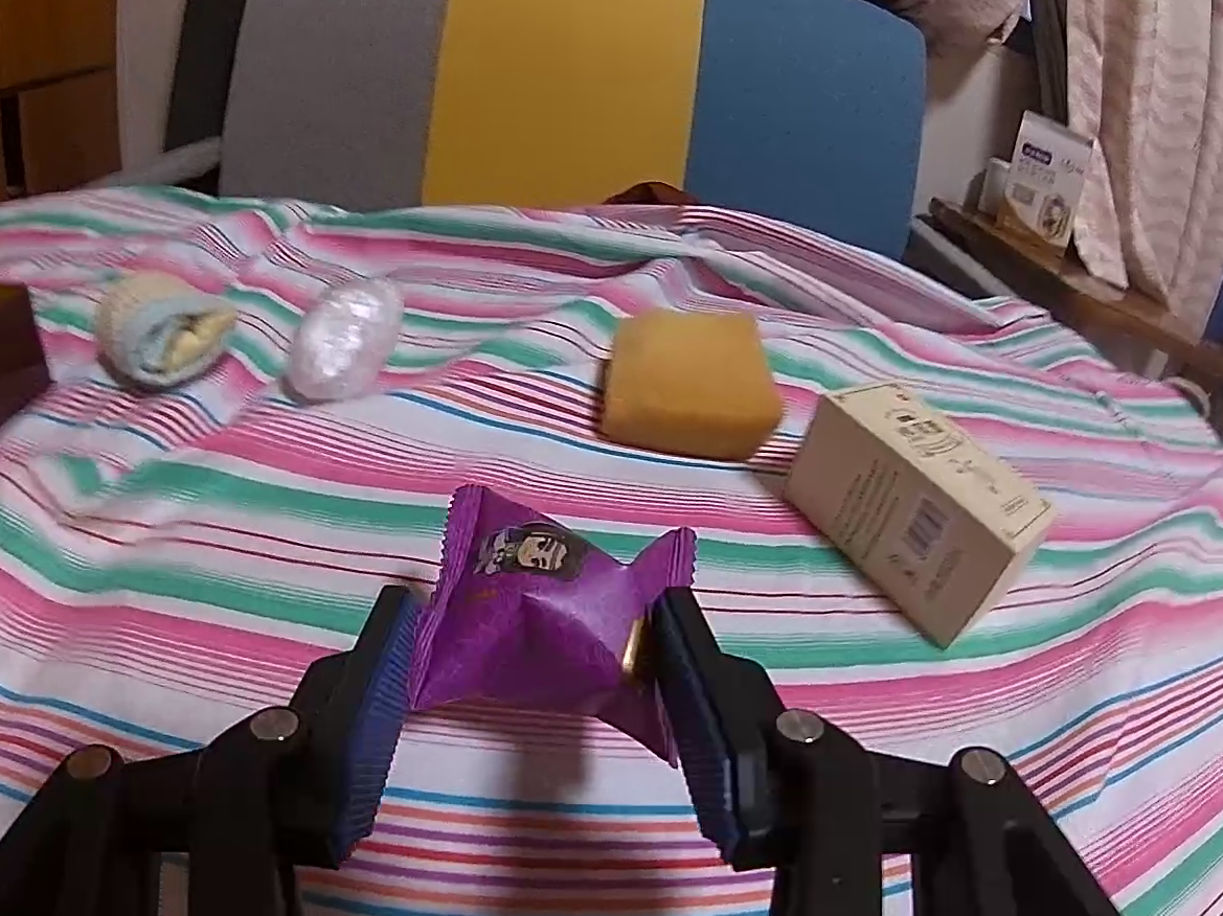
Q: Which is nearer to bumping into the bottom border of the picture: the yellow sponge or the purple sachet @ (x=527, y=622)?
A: the purple sachet
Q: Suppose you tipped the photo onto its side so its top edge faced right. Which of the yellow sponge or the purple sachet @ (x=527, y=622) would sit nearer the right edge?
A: the yellow sponge
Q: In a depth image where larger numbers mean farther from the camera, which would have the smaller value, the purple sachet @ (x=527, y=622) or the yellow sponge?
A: the purple sachet
